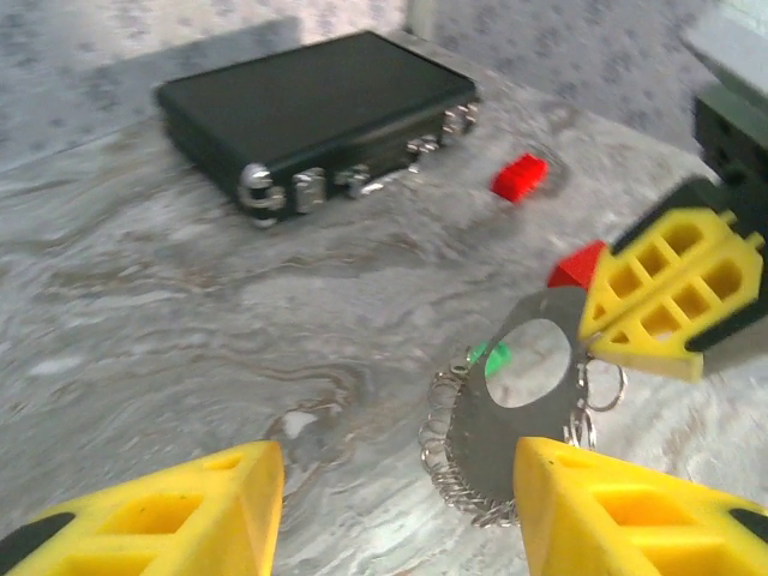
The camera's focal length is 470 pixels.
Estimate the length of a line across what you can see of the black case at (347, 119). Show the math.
Actual size: about 31.2 cm
Opposite edges: (191, 160), (475, 86)
Apparent size = sqrt((475 - 191)^2 + (160 - 86)^2) = 293 px
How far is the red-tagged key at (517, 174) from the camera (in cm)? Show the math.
Actual size: about 3.6 cm
Opposite edges: (509, 165), (531, 190)
Apparent size = sqrt((531 - 509)^2 + (190 - 165)^2) = 33 px
Distance = focal length * actual size / apparent size = 470 * 3.6 / 33 = 51.3 cm
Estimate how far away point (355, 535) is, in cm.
27.5
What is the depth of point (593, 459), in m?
0.08
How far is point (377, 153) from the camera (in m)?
0.47
